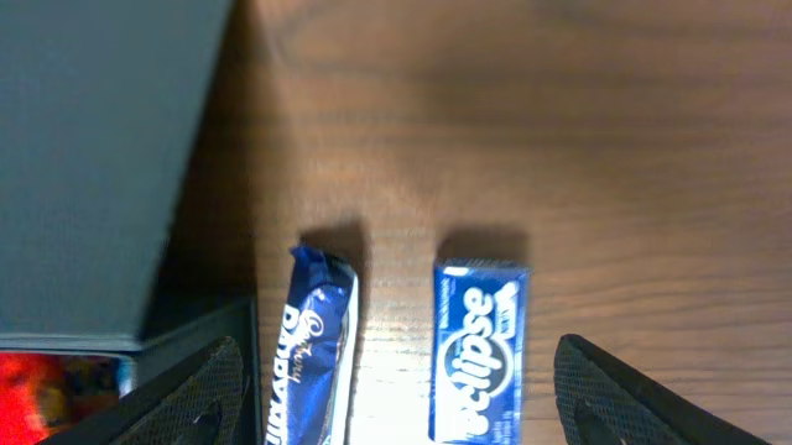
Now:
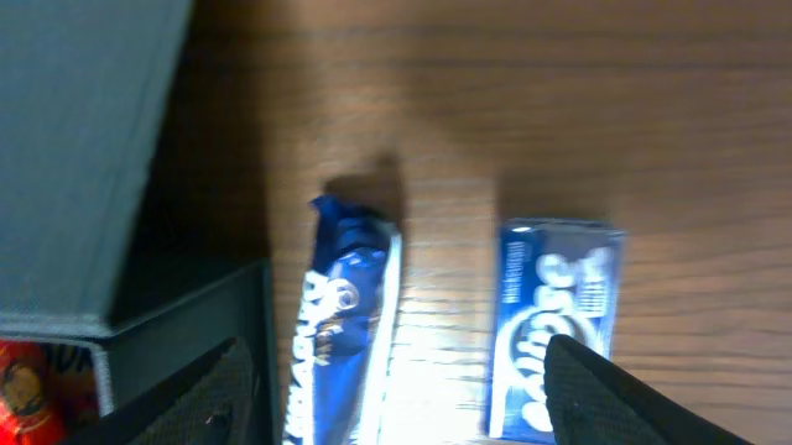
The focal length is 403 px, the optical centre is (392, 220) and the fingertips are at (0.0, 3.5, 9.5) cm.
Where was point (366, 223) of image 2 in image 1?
[332, 266]
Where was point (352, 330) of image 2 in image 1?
[320, 353]
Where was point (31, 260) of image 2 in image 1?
[81, 294]
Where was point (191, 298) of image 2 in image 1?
[194, 325]
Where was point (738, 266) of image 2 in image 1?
[625, 295]
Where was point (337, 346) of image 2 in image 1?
[308, 366]
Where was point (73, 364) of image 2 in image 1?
[89, 388]
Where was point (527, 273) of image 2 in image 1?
[454, 304]
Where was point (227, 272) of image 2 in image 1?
[221, 305]
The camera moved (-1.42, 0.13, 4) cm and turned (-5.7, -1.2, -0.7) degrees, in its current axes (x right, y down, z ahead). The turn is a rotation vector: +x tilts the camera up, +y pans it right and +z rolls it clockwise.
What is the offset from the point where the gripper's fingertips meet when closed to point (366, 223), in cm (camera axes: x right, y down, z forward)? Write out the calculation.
Same point in image 1: (332, 266)
Lens distortion: small
Without the rotation = (332, 266) rotated by (5.7, 1.2, 0.7) degrees = (341, 225)
Disparity in x = 341 - 366 = -25 px
Pixels from centre = 341 - 392 = -51 px
Depth = (focal length · move right - pixels from centre · move ahead) / disparity = (403 · (-1.42) - (-51) · 4) / (-25) = (-572.26 - (-204)) / (-25) = -368.26 / (-25) = 14.7 cm
Right of the camera = (x - centre x) · depth / focal length = (366 - 392) · 14.7 / 403 = -0.9 cm
Down from the camera = (y - centre y) · depth / focal length = (223 - 220) · 14.7 / 403 = 0.1 cm
From the fingertips = (right, down, depth) - fingertips = (-0.9, 0.1, 14.7) - (0.0, 3.5, 9.5) = (-0.9, -3.4, 5.2) cm
Would closing now pinch that exact spot? no
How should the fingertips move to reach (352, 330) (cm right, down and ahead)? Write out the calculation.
Same point in image 1: (320, 353)
Lens distortion: small
Without the rotation = (320, 353) rotated by (5.7, 1.2, 0.7) degrees = (329, 309)
Disparity in x = 329 - 352 = -23 px
Pixels from centre = 329 - 392 = -63 px
Depth = (focal length · move right - pixels from centre · move ahead) / disparity = (403 · (-1.42) - (-63) · 4) / (-23) = (-572.26 - (-252)) / (-23) = -320.26 / (-23) = 13.9 cm
Right of the camera = (x - centre x) · depth / focal length = (352 - 392) · 13.9 / 403 = -1.4 cm
Down from the camera = (y - centre y) · depth / focal length = (330 - 220) · 13.9 / 403 = 3.8 cm
From the fingertips = (right, down, depth) - fingertips = (-1.4, 3.8, 13.9) - (0.0, 3.5, 9.5) = (-1.4, 0.3, 4.4) cm
Would closing now pinch that exact spot? no
